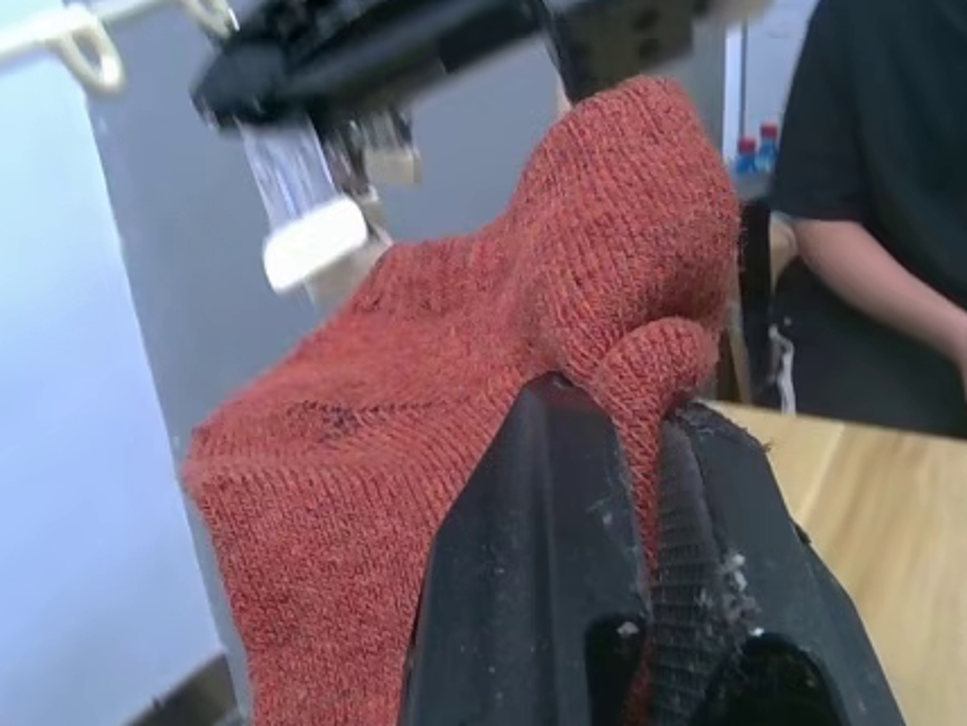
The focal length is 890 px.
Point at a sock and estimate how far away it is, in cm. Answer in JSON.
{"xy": [328, 476], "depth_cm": 10.5}
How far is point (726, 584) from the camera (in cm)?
6.5
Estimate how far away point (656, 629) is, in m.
0.071
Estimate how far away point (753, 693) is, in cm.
6.3
